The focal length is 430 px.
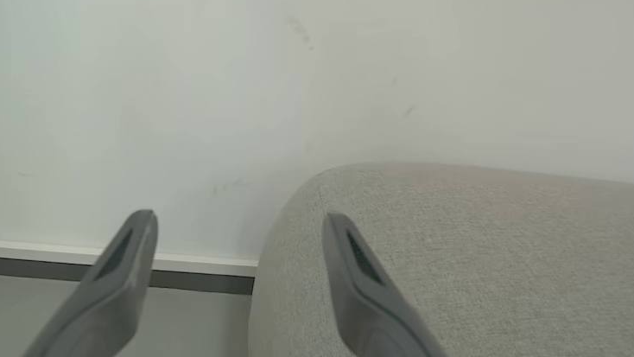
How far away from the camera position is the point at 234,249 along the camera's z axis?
0.65m

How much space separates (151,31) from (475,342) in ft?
1.44

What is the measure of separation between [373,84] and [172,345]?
0.45 m

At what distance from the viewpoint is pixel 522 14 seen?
52.9cm

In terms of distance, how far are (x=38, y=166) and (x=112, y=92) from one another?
0.16 metres

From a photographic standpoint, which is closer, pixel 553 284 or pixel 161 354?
pixel 553 284

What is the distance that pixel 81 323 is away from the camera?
0.223 ft

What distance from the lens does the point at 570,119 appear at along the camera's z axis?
61.3cm

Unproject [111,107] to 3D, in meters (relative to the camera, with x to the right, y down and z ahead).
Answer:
(-0.259, -0.091, 0.498)

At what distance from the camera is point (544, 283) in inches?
11.45

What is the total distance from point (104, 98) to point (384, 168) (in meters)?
0.34

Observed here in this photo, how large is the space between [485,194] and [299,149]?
0.26 metres

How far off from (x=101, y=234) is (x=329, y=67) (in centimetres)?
40.9

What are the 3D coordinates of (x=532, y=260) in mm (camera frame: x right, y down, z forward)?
(144, 56, 309)

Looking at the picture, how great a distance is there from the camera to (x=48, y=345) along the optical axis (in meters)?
0.06

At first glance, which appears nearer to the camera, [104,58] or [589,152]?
[104,58]

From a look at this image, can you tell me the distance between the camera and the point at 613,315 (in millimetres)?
272

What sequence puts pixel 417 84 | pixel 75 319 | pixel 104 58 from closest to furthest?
pixel 75 319
pixel 104 58
pixel 417 84

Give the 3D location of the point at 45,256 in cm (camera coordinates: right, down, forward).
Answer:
(-41.9, 11.9, 58.2)

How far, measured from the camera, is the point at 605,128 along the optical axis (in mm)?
628

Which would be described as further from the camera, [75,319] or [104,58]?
[104,58]

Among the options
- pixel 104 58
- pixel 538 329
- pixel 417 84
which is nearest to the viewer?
pixel 538 329

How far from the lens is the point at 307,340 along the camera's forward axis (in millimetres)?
288
